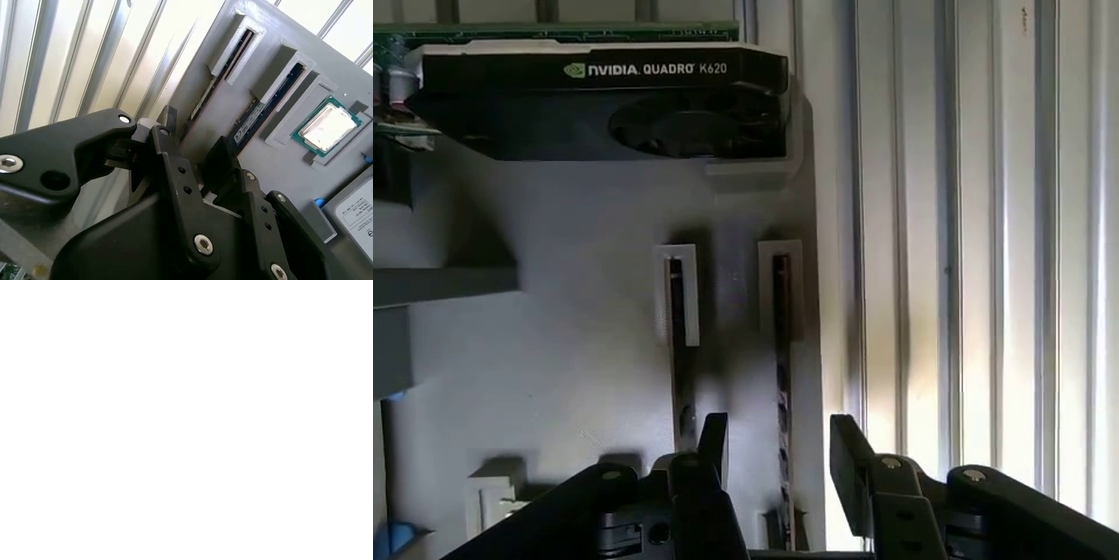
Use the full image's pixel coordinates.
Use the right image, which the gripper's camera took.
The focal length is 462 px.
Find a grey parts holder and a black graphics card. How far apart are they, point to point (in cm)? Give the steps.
Grey parts holder: at (571, 385), depth: about 18.0 cm
Black graphics card: at (607, 100), depth: about 10.9 cm
Offset in the image plane: about 9.0 cm
Depth offset = 18.0 - 10.9 = 7.1 cm
Distance = sqrt(offset in the image plane^2 + depth offset^2) = sqrt(9.0^2 + 7.1^2) = 11.5 cm
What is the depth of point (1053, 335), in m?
0.187
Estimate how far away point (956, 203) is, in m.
0.183
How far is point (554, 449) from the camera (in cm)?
18.2
